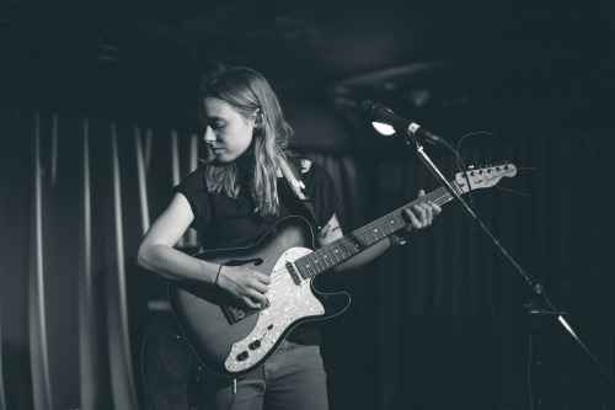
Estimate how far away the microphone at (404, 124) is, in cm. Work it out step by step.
Opposite edges: (364, 101), (449, 147)
Actual size across the view ≈ 34.3 cm
Apparent size = √((449 − 364)² + (147 − 101)²) = 97 px
Focal length ≈ 640 px
Distance from the camera = focal length × actual size ÷ apparent size = 640 × 34.3 ÷ 97 = 226.3 cm
